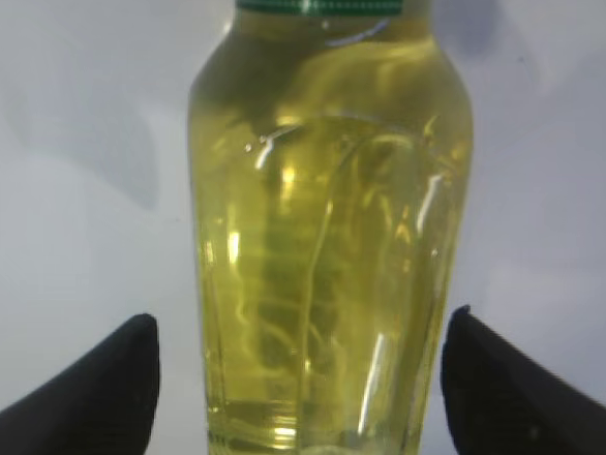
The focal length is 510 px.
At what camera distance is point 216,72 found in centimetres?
14.3

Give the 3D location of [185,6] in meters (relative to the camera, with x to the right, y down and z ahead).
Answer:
(-0.031, -0.059, 0.135)

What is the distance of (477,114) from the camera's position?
0.505ft

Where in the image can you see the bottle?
(323,242)

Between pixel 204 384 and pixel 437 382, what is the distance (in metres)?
0.09

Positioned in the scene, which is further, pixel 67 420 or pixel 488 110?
pixel 488 110

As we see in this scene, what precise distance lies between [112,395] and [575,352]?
0.582ft

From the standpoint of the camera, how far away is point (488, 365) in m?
0.10

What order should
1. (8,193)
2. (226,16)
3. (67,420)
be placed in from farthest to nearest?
(8,193) → (226,16) → (67,420)

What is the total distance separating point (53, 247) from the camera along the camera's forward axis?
6.58 inches

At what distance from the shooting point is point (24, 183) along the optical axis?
0.16 m

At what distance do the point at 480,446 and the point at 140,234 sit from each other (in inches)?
4.59

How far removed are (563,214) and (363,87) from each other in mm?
82

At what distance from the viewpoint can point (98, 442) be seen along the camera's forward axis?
87mm

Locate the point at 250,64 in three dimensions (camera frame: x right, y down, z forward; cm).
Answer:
(-1.5, -4.6, 14.2)

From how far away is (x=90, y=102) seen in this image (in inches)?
5.74

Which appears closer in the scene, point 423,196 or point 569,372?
point 423,196

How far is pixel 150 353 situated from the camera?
0.11 meters
